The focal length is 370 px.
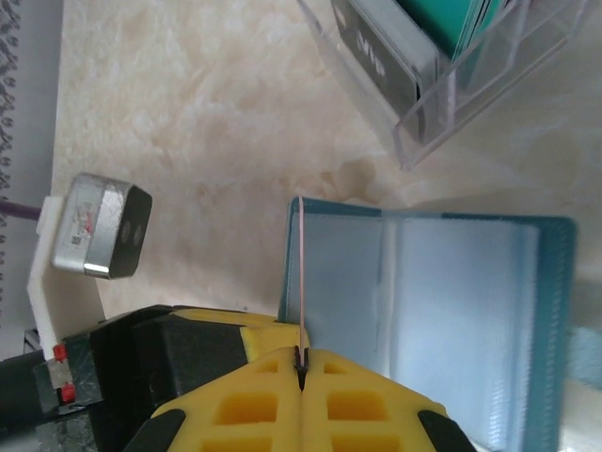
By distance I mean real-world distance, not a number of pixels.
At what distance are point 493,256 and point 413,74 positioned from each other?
0.089 meters

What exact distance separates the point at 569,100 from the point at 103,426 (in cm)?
22.9

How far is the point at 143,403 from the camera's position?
15.5 centimetres

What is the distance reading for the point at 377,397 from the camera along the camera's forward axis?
0.069 meters

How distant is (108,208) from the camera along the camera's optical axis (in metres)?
0.156

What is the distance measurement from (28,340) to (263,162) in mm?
561

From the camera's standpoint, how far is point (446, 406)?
184 millimetres

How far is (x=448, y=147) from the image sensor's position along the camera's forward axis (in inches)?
7.65

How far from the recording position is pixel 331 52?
24.1 centimetres

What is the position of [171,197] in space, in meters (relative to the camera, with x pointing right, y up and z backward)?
(-0.123, 0.031, -0.351)

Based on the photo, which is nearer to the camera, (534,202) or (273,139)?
(534,202)

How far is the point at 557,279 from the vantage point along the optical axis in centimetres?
15.6

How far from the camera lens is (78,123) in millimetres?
492

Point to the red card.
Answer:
[301,273]

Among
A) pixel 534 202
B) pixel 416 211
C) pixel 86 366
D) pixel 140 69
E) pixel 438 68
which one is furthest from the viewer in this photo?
pixel 140 69

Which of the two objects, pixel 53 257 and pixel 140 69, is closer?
pixel 53 257

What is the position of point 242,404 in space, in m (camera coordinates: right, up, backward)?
(-0.011, -0.034, -0.071)

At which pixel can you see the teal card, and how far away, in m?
[451, 19], 0.142 m

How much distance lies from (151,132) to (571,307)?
371 mm
